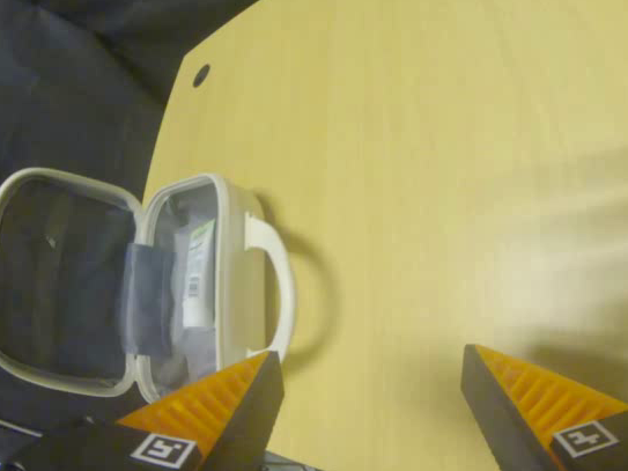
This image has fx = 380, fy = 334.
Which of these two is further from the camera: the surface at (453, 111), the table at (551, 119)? The surface at (453, 111).
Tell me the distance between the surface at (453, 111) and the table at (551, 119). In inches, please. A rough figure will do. Approximately 3 inches.
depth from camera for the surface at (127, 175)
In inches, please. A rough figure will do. Approximately 48 inches.
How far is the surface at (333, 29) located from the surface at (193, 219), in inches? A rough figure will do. Approximately 13 inches.
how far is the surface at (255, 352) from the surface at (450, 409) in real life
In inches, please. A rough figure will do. Approximately 7 inches.
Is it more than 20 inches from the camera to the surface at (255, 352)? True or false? False.
